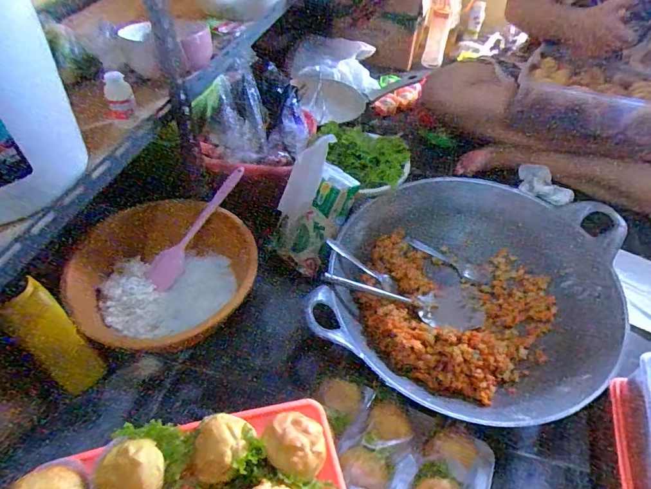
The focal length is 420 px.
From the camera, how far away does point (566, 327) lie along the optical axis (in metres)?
0.643

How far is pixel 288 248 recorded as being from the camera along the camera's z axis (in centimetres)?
69.2

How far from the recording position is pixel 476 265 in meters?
0.758

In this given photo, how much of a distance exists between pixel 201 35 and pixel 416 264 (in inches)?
20.30

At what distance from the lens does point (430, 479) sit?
19.80 inches

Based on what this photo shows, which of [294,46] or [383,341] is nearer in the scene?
[383,341]

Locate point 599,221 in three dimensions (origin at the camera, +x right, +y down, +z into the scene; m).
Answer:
(0.440, -0.038, 0.673)

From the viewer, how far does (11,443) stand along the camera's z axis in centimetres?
52.8

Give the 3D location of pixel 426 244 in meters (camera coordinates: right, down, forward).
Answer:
(0.186, 0.001, 0.769)

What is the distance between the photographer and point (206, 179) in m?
0.748

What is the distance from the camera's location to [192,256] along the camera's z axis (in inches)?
28.74

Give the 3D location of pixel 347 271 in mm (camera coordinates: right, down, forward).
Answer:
(36, 44, 675)

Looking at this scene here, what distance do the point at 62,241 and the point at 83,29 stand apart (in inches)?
13.75

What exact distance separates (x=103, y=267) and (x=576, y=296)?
28.99 inches

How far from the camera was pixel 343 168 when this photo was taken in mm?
758

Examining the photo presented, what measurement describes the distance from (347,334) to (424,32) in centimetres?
108.8

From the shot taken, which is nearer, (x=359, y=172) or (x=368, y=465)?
(x=368, y=465)

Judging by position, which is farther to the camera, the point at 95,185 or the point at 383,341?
the point at 383,341

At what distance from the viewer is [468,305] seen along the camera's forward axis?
2.281ft

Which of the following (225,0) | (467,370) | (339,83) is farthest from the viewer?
(339,83)

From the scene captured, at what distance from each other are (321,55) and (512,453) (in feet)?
3.297

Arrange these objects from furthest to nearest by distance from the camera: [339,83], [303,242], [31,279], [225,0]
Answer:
[339,83] > [225,0] > [303,242] > [31,279]

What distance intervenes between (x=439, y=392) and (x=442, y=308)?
14.7cm
